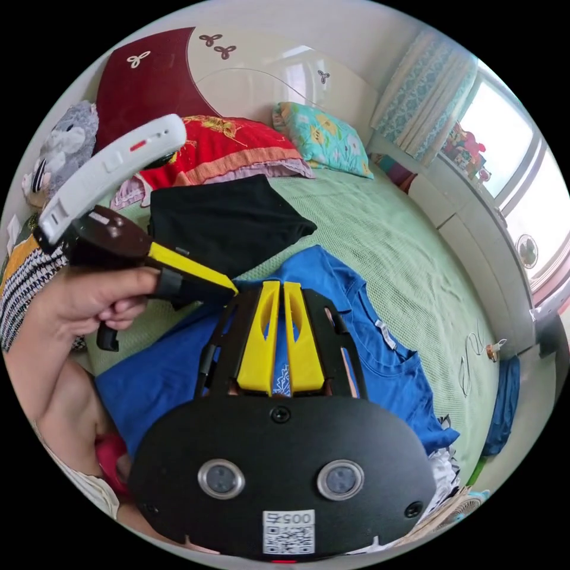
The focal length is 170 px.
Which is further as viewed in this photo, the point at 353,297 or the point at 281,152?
the point at 281,152

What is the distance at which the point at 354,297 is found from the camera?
0.303 metres

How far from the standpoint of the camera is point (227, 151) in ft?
1.148

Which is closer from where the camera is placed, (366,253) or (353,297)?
(353,297)

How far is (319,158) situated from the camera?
0.523 metres

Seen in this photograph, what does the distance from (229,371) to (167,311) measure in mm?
213

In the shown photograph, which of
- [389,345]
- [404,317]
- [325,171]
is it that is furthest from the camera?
[325,171]

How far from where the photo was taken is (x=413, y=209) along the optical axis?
0.790 metres

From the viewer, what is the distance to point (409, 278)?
1.318 ft

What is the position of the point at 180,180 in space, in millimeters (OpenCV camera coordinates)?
(-258, -261, 301)

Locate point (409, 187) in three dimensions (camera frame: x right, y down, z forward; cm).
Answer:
(87.9, -72.9, 87.0)

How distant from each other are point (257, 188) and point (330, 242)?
217 mm

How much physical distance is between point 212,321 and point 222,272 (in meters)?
0.077

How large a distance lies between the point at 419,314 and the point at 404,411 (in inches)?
9.69

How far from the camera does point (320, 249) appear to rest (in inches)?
12.38

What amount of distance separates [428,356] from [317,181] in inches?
25.22

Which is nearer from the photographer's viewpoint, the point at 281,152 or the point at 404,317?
the point at 404,317

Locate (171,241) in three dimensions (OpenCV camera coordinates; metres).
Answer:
(-0.193, -0.078, 0.230)

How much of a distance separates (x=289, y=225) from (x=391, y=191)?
0.891 metres

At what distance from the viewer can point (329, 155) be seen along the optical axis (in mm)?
549

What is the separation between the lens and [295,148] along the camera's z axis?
479 millimetres

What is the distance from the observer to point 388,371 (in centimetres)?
24.9

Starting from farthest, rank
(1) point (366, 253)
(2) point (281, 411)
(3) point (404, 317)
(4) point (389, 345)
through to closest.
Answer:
(1) point (366, 253) > (3) point (404, 317) > (4) point (389, 345) > (2) point (281, 411)
